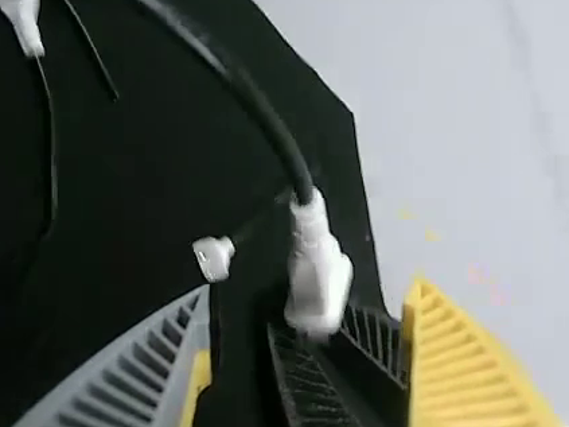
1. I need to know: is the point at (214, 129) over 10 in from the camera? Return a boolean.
true
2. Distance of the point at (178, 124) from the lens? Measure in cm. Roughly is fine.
40
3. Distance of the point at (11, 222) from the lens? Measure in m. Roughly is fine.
0.26
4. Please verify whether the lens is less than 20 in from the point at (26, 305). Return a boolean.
true
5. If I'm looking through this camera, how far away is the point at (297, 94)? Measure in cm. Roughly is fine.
65
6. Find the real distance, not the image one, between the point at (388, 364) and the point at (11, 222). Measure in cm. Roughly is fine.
18
